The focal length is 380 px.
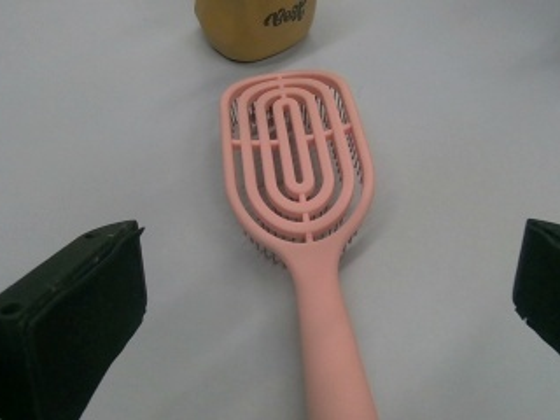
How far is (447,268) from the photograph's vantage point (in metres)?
0.20

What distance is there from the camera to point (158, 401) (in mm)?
164

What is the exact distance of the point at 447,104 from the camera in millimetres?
261

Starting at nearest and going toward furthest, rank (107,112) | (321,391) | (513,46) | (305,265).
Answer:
1. (321,391)
2. (305,265)
3. (107,112)
4. (513,46)

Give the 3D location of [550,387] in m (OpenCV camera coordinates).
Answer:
(0.126, 0.083, 0.173)

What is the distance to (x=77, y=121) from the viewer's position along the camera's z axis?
0.24 meters

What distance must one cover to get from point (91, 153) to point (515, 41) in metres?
0.33

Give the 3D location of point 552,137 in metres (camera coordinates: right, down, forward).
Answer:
(0.185, -0.049, 0.251)

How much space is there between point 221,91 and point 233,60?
0.03m

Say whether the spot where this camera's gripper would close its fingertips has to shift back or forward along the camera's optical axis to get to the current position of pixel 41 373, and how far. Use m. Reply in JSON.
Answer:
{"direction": "back", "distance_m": 0.055}

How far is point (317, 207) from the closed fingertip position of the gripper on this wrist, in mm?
67

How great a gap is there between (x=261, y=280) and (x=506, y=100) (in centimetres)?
21.9

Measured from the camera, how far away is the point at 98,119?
239 mm

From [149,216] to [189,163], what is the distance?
4.0 centimetres

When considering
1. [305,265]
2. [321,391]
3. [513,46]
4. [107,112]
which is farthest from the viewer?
[513,46]

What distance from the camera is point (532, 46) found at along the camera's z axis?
29.9 cm

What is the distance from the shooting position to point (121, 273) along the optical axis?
7.9 centimetres

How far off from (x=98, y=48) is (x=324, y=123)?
0.18 metres

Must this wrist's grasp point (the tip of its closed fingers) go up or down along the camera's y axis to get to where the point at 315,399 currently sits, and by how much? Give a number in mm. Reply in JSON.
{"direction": "down", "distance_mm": 65}

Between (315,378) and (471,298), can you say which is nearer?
(315,378)

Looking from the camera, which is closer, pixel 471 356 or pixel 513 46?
pixel 471 356

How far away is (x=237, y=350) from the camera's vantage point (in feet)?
0.57

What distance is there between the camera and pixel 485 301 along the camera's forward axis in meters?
0.19

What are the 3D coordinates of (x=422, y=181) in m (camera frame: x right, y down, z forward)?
(0.087, -0.017, 0.228)

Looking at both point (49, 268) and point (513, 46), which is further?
point (513, 46)

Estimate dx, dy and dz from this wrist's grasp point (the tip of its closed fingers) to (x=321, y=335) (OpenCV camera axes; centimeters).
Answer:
(0.5, 4.4, 4.3)

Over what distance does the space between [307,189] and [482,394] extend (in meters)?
0.12
